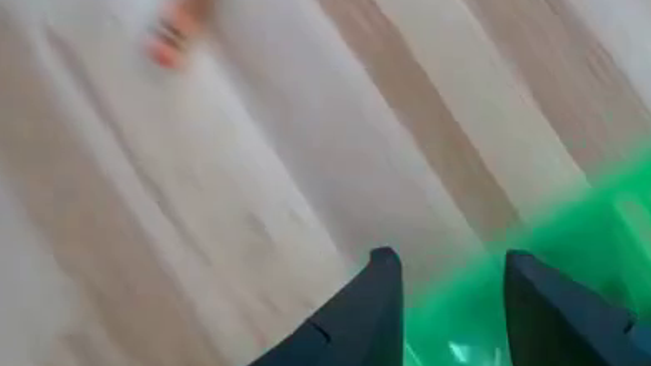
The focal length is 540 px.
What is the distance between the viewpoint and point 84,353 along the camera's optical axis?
0.21m

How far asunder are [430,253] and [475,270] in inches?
0.68

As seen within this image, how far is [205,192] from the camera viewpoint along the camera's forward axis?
8.14 inches

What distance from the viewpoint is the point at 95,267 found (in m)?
0.21

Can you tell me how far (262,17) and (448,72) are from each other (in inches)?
2.80

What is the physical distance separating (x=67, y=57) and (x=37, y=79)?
1.4 cm

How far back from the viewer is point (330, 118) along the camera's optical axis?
19.8 cm

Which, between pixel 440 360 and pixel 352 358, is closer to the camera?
pixel 352 358

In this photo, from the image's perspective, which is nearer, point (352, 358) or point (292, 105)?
point (352, 358)

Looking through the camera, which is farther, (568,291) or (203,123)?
(203,123)

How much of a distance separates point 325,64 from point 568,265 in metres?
0.11

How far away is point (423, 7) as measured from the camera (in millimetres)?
192

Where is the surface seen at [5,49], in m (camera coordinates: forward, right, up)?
(0.220, -0.117, 0.050)

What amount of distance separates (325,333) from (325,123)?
0.13m

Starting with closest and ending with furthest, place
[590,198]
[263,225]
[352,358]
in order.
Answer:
[352,358] < [590,198] < [263,225]

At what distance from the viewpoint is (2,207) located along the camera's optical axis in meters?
0.22

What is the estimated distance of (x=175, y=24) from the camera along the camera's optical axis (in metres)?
0.21

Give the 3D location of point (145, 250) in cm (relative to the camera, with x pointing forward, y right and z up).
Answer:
(21.1, -6.5, -2.5)

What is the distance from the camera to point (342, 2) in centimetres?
19.8

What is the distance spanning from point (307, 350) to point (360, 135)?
136 mm

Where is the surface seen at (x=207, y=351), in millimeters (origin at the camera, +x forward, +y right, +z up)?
(207, -42, -62)

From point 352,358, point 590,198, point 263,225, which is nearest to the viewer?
point 352,358

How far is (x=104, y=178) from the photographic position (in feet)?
0.70
